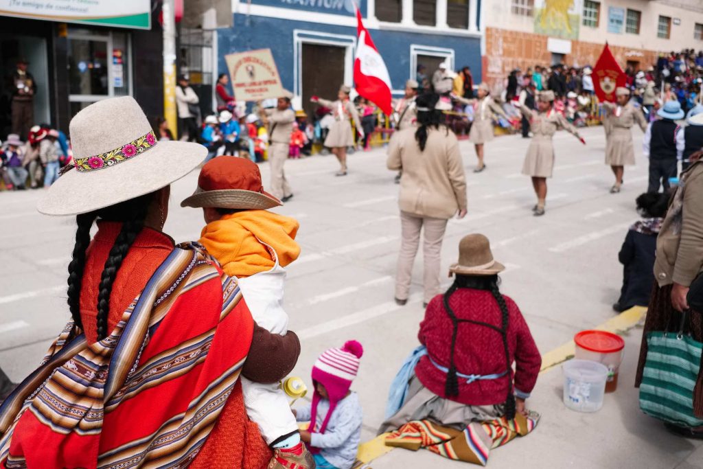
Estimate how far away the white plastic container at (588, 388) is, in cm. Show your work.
Endpoints: (585, 359), (585, 412)
Physical span ≈ 32.8 cm
Span in the image = 412 - 359 = 53 px
Focal length ≈ 720 px
Distance = focal length · physical span / span in the image = 720 · 32.8 / 53 = 445.6 cm
